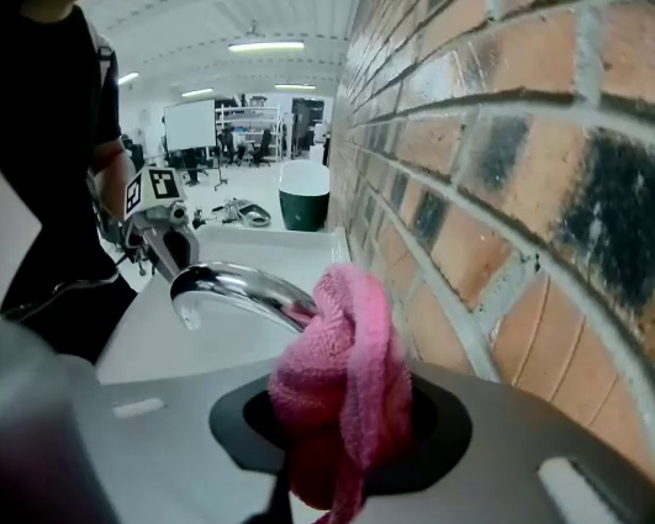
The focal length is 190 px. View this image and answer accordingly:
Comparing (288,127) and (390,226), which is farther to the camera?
(288,127)

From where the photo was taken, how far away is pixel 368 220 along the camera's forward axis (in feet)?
1.109

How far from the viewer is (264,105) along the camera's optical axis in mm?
3559

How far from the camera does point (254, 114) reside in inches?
143.84

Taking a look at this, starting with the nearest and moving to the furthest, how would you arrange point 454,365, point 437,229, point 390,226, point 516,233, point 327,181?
point 516,233
point 454,365
point 437,229
point 390,226
point 327,181

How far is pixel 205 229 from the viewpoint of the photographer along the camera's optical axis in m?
0.594

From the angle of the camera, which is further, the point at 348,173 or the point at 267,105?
the point at 267,105

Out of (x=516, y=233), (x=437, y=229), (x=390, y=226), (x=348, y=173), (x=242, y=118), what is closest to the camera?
(x=516, y=233)

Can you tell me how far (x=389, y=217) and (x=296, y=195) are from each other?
1.854 m

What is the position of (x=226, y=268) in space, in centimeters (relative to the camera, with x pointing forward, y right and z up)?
(9.5, -5.4, -0.3)

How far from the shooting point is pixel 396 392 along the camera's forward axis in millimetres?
59

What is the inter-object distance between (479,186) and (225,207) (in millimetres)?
3036

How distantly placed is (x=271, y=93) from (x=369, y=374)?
17.500ft

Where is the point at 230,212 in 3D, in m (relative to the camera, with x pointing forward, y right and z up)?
(2.430, -1.361, 0.680)

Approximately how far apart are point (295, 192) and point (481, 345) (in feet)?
7.076

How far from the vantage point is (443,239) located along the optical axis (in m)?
0.118

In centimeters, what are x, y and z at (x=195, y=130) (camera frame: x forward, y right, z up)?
(255.7, -237.9, 230.7)

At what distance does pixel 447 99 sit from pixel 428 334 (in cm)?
18.5

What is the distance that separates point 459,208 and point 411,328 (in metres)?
0.108

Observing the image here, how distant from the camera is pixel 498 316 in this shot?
0.067 m

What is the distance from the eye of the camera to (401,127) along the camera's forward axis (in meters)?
0.190

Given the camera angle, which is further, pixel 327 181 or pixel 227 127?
pixel 227 127

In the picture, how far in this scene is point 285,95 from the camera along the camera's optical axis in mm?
3452
